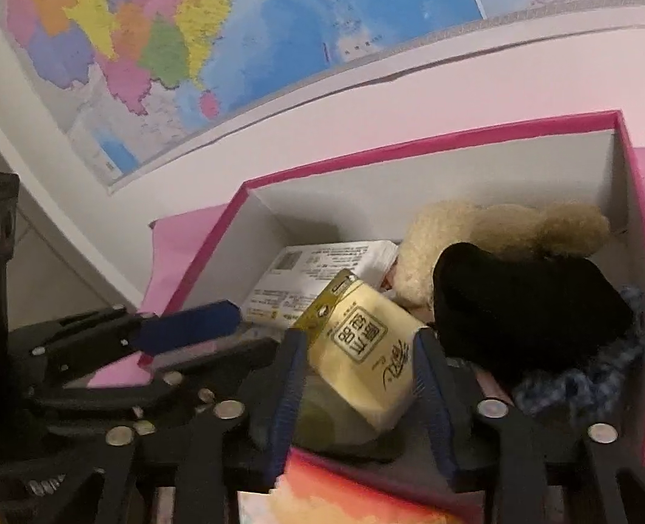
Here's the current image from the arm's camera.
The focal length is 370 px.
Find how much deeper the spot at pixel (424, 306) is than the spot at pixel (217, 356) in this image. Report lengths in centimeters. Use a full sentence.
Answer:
The depth offset of the spot at pixel (424, 306) relative to the spot at pixel (217, 356) is 6.8 cm.
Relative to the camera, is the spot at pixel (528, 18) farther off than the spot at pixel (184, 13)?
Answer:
no
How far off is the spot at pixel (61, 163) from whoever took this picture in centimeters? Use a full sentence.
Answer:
Along the camera's viewing axis, the spot at pixel (61, 163) is 76.6 cm out.
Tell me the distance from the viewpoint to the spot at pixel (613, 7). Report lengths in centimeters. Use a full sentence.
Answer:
The z-distance from the camera to the spot at pixel (613, 7) is 11.8 cm.
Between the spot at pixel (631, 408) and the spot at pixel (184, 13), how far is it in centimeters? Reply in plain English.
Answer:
Straight-line distance, the spot at pixel (184, 13) to the spot at pixel (631, 408): 40.3 cm.
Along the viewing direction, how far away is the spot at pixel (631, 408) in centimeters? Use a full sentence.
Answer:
From the viewpoint of this photo, the spot at pixel (631, 408) is 10.3 cm away.
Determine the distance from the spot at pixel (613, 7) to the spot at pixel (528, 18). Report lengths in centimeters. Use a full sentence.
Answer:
The distance separating the spot at pixel (613, 7) and the spot at pixel (528, 18) is roughly 5.2 cm.
